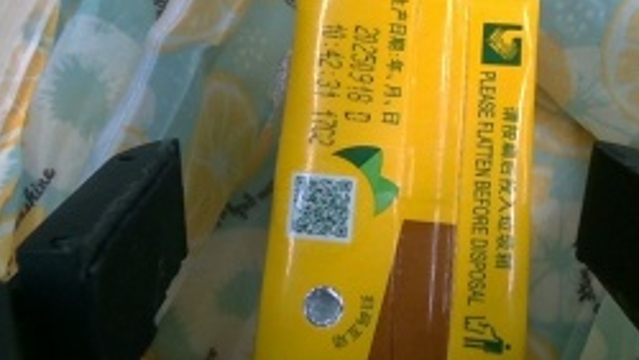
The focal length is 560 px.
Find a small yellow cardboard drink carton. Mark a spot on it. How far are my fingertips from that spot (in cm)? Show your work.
Where the fingertips would meet: at (382, 174), depth ~ 11.4 cm
Small yellow cardboard drink carton: at (392, 300), depth ~ 8.2 cm
Ahead = object depth - fingertip depth = 8.2 - 11.4 = -3.2 cm
Right of the fingertips ~ -0.1 cm
Down from the fingertips ~ 1.7 cm
Distance = sqrt(ahead**2 + right**2 + down**2) = sqrt((-3.2)**2 + (-0.1)**2 + 1.7**2) = 3.6 cm
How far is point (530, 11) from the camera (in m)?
0.090
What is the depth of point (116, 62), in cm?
15.5
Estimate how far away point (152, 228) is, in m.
0.080
